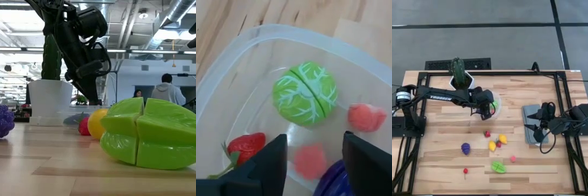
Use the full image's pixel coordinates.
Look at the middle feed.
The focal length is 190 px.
**How wide is the green cabbage at (305, 95) from the gripper's point of view (inches)? Number only.**
1.9

**Work out how far the strawberry at (245, 145) is from the green cabbage at (305, 95). I need it in inches. Number only.**
2.5

